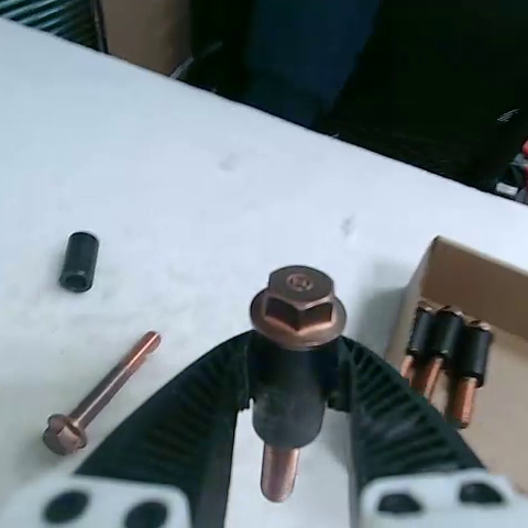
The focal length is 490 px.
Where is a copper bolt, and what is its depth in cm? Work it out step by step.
Pixel: (279, 462)
Edge pixels: (261, 472), (295, 476)
Apparent size = √((295 − 261)² + (476 − 472)²) = 34 px
Physical size ≈ 1.0 cm
Depth = focal length × physical size ÷ apparent size = 490 × 1.0 ÷ 34 = 14.4 cm
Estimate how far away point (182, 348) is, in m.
0.28
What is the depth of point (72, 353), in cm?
25.8
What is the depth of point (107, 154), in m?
0.38
